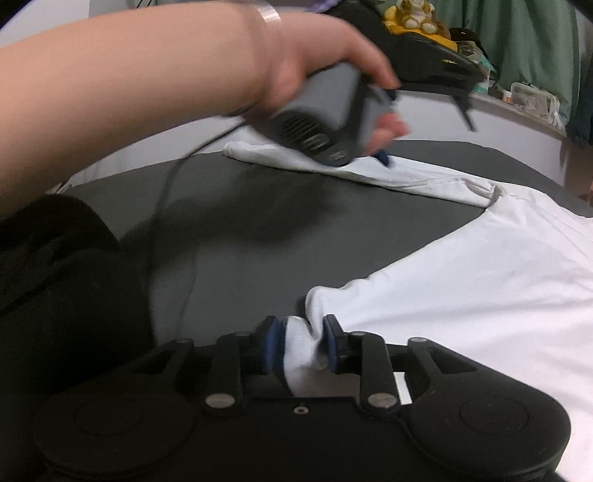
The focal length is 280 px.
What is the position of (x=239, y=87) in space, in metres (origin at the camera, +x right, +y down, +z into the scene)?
(-0.024, -0.068, 0.094)

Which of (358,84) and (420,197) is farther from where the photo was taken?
(420,197)

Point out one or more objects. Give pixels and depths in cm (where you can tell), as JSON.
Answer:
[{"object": "white long-sleeved shirt", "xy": [482, 282], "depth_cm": 18.9}, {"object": "dark grey bed", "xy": [259, 229], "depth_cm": 24.9}, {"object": "cable", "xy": [166, 193]}]

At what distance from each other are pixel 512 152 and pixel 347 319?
96.9 cm

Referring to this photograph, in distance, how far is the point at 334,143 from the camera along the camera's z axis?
121 mm

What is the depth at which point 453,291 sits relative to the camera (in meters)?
0.183

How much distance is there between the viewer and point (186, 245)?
0.768ft

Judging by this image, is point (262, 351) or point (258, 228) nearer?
point (262, 351)

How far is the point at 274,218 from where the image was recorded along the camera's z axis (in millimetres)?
263

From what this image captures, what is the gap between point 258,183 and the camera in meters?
0.323

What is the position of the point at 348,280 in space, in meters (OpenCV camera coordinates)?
(0.035, 0.017, 0.196)

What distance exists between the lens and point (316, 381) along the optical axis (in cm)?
12.4

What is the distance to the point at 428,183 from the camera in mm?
314

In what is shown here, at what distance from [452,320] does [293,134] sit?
0.148 metres

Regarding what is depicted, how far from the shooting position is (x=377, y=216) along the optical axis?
0.873 ft

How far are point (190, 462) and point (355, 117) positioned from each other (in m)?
0.148

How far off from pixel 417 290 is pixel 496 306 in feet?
0.224

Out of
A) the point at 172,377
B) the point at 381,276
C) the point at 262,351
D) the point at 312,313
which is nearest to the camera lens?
the point at 172,377
